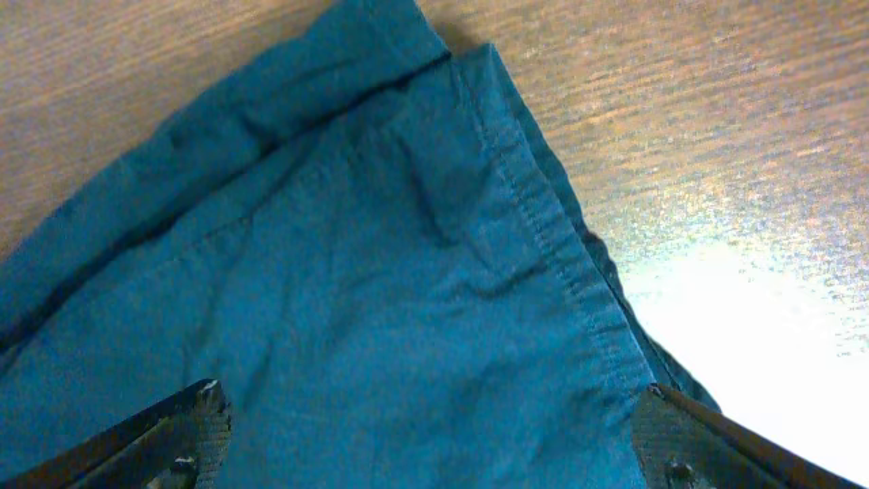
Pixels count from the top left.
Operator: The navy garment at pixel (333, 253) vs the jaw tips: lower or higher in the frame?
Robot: higher
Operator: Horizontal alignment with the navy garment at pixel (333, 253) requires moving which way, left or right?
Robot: left
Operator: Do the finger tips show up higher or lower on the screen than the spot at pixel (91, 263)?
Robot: lower
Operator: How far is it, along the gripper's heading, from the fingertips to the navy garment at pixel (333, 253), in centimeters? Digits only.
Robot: 8.0
